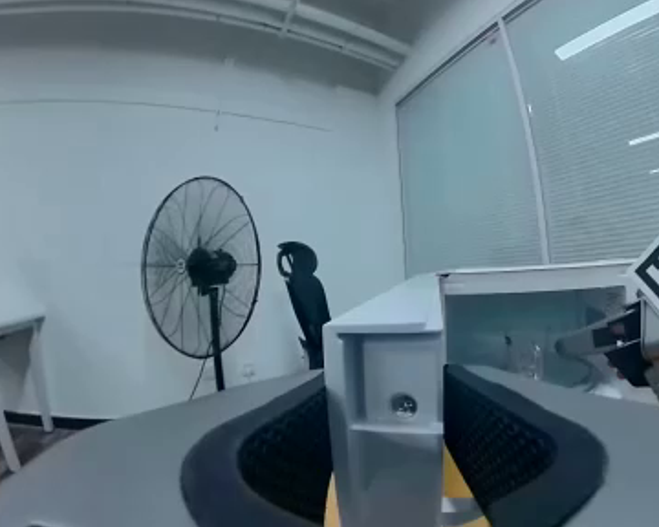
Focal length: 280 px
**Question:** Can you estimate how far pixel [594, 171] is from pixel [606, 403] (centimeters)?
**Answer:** 122.4 cm

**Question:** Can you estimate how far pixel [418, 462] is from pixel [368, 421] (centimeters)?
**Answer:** 2.6 cm

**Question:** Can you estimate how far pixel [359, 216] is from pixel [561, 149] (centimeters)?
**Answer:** 141.3 cm

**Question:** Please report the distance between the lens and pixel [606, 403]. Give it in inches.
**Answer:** 1.9 in

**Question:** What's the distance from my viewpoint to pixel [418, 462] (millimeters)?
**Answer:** 92 mm

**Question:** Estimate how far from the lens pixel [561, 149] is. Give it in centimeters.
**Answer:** 84.6 cm

